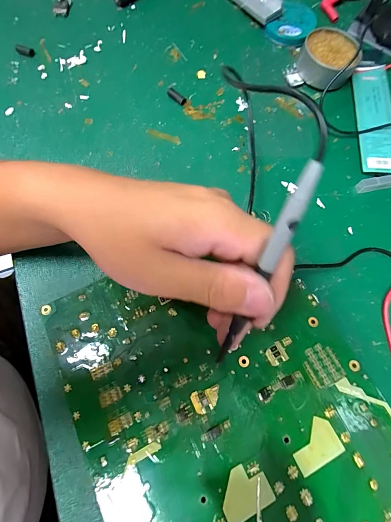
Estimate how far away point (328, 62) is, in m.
0.323
